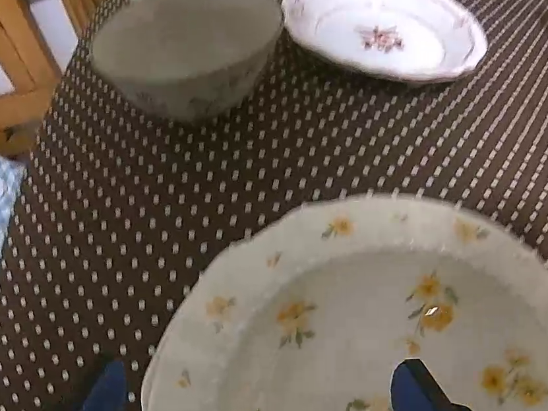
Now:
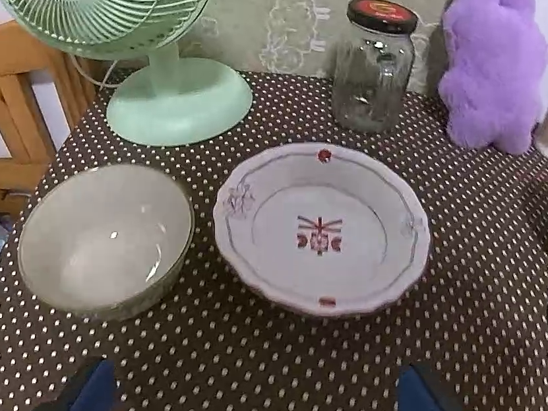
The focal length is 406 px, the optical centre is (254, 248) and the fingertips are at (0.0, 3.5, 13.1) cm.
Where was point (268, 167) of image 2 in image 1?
out of view
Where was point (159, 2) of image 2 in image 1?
out of view
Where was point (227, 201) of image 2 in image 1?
[288, 14]
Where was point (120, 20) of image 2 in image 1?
out of view
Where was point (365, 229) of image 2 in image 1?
[419, 33]
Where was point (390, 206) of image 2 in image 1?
[437, 14]
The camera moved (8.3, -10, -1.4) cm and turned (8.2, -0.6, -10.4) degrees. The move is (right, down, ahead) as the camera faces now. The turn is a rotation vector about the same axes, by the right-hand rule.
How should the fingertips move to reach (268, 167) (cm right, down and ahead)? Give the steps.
Same point in image 1: out of view, so can't triangulate
Depth by eye ~ 35.2 cm
Right of the camera = (x - centre x) * depth / focal length = (268 - 254) * 35.2 / 406 = 1.2 cm
Down from the camera = (y - centre y) * depth / focal length = (167 - 248) * 35.2 / 406 = -7.0 cm
From the fingertips = (right, down, depth) - fingertips = (1.2, -7.0, 35.2) - (0.0, 3.5, 13.1) = (1.2, -10.5, 22.1) cm
Between the fingers? no
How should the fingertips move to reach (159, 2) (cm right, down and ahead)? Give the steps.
Same point in image 1: out of view, so can't triangulate
Depth by eye ~ 25.9 cm
Right of the camera ~ -7.1 cm
Down from the camera ~ -18.5 cm
From the fingertips = (right, down, depth) - fingertips = (-7.1, -18.5, 25.9) - (0.0, 3.5, 13.1) = (-7.1, -22.0, 12.8) cm
Between the fingers? no
